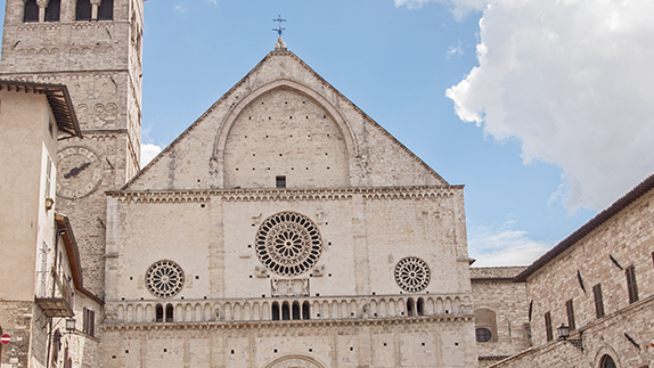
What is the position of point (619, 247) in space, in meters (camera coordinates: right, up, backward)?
(7.43, -1.62, -22.23)

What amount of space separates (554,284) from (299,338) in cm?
976

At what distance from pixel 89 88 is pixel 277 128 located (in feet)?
28.2

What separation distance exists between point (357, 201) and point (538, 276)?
8.20m

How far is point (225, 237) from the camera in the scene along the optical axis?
106ft

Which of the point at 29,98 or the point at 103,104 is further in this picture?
the point at 103,104

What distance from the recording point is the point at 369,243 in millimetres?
32694

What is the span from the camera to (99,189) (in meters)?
34.4

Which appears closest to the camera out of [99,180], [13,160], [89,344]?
[13,160]

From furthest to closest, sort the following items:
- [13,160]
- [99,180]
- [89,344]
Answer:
[99,180] > [89,344] > [13,160]

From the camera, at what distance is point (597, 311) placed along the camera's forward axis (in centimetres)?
2329

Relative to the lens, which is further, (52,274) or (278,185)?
(278,185)

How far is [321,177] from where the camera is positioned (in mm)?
34022

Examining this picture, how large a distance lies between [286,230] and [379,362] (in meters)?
6.01

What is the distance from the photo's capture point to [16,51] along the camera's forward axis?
36575 millimetres

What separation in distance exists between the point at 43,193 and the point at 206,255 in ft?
38.0

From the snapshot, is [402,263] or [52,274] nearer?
[52,274]

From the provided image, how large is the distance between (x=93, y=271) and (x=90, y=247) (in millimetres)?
1099

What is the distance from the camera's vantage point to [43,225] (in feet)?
68.6

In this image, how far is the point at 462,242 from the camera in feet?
109

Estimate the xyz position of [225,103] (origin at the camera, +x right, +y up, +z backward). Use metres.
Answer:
(-4.16, 3.30, -34.49)

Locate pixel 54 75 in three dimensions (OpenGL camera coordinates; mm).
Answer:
(-11862, 4703, -36273)

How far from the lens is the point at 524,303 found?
3795 centimetres
